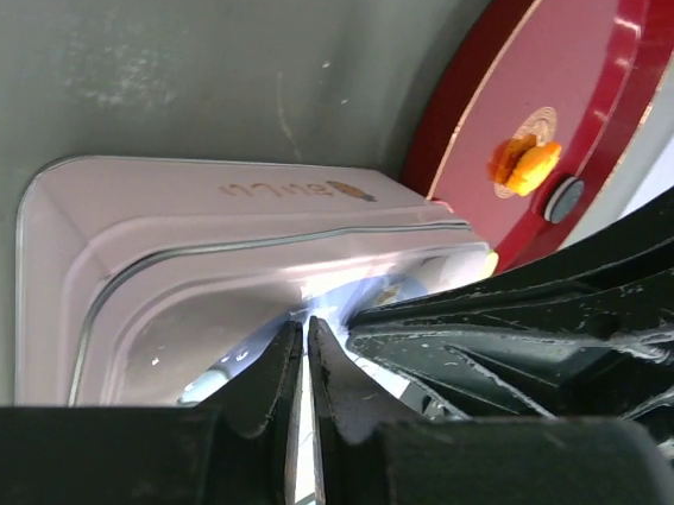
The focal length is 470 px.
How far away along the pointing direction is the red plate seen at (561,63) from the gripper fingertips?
I'd say 21.9 centimeters.
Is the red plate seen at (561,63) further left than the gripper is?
No
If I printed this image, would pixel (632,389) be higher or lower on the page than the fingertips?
In the image, pixel (632,389) appears lower than the fingertips.
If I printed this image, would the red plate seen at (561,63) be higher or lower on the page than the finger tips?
In the image, the red plate seen at (561,63) appears higher than the finger tips.
